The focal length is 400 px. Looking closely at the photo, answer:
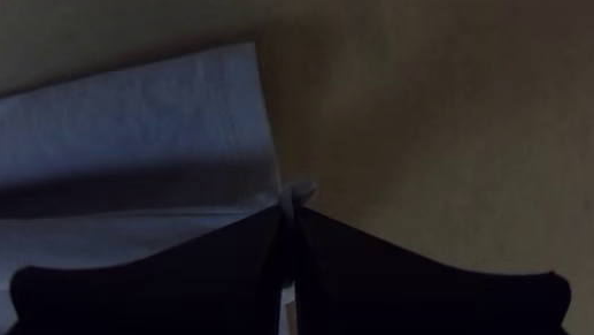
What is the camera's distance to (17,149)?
0.397 ft

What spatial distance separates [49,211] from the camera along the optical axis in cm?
12.7

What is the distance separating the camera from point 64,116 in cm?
12.3

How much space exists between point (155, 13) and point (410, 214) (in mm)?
130

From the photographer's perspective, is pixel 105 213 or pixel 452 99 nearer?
pixel 105 213

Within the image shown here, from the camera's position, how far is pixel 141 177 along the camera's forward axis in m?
0.127

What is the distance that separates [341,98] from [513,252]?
105 millimetres

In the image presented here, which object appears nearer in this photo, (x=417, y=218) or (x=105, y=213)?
(x=105, y=213)

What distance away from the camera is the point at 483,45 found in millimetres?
155

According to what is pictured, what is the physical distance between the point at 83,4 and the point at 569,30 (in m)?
0.233

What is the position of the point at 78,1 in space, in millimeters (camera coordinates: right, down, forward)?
(-93, -67, 138)

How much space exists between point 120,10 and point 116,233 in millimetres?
88

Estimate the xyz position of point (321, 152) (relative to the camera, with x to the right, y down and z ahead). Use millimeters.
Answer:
(9, -6, 149)

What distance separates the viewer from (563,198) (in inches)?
6.32

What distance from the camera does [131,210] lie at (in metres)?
0.128

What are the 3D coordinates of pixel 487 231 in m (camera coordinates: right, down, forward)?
(0.082, 0.030, 0.156)

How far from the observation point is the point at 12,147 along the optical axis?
0.121 metres

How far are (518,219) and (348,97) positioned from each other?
9.6cm

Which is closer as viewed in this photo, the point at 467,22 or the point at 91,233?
the point at 91,233

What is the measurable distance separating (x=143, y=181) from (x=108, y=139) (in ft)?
0.061

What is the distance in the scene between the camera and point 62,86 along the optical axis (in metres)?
0.131
